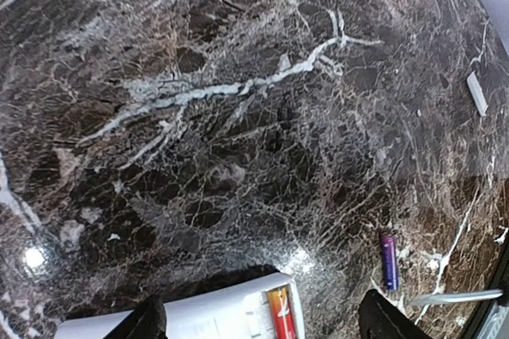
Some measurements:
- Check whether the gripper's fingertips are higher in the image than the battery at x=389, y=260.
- No.
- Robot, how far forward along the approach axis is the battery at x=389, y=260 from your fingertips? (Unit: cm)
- The battery at x=389, y=260 lies ahead of the gripper tips, along the gripper axis, by 8.1 cm.
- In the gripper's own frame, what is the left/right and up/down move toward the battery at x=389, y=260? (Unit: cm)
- To center the battery at x=389, y=260 on the tool axis, the gripper moves 9.4 cm right and 6.2 cm down.
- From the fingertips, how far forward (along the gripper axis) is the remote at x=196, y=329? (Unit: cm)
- Measured along the approach axis, the fingertips are short of the remote at x=196, y=329 by 1.5 cm.
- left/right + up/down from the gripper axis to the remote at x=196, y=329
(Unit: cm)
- To line the gripper up with the remote at x=196, y=329 in its own frame, it should move 3.2 cm left and 4.1 cm down.
